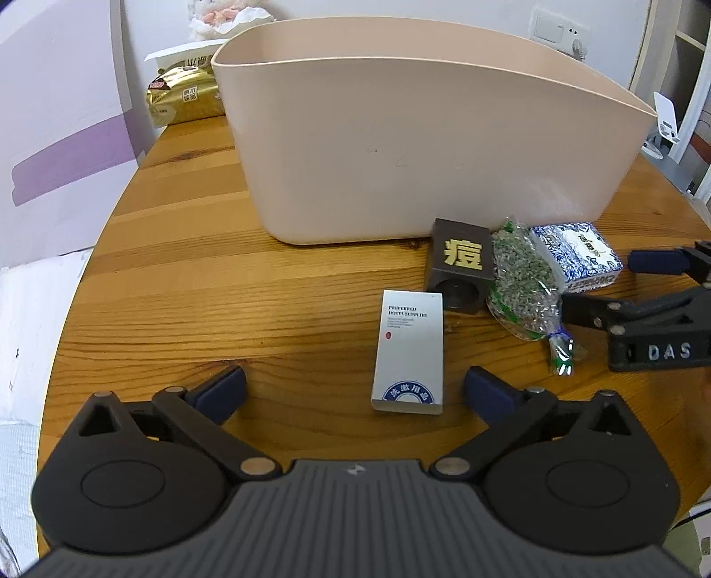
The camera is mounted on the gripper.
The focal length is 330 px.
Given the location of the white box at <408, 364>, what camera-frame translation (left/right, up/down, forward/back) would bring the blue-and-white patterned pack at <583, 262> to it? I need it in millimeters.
Left: 121mm; down: 51mm; back: 31mm.
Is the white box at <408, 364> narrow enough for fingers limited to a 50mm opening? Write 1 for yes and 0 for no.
1
